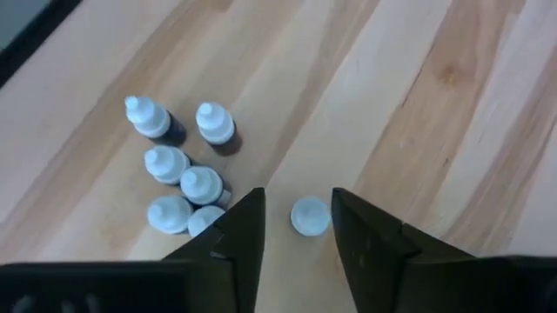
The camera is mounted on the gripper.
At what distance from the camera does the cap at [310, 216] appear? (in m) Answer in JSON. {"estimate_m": 0.149}
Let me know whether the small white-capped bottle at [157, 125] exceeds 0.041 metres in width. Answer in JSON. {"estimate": false}
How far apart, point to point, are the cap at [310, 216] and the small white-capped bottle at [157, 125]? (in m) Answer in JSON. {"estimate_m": 0.091}
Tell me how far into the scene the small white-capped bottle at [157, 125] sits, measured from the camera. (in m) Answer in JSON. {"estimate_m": 0.144}
